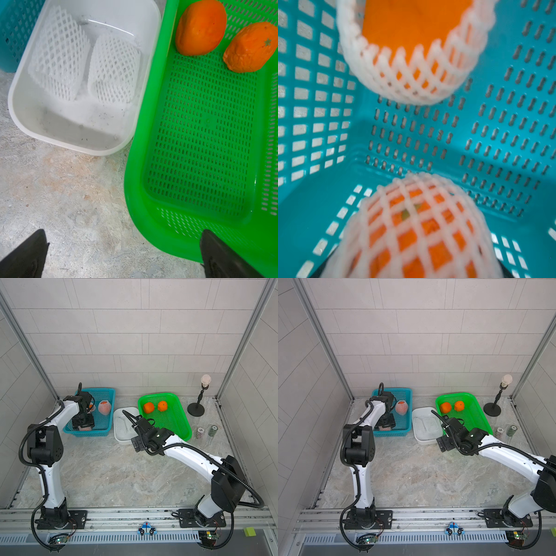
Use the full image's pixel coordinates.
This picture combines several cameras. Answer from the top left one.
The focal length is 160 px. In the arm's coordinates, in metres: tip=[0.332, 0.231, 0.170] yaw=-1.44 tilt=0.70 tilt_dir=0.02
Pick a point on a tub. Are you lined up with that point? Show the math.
Tub: at (62, 127)
Spot straight below the gripper: (112, 206)
Offset right in the picture: about -0.086 m
Offset up in the picture: about 0.115 m
Picture right, in the arm's axes = (cos(yaw), sin(yaw)) = (cos(-1.44), sin(-1.44)) = (0.130, -0.991)
Picture up, in the arm's axes = (-sin(yaw), cos(yaw)) = (0.991, 0.130)
Move = offset right * picture right + offset up * picture up = -0.086 * (0.130, -0.991) + 0.115 * (0.991, 0.130) = (0.103, 0.100) m
New position = tip + move = (0.332, 0.231) + (0.103, 0.100) = (0.435, 0.331) m
Length of the move = sqrt(0.103^2 + 0.100^2) = 0.144 m
Lined up (within 0.02 m)? 0.144 >= 0.02, so no
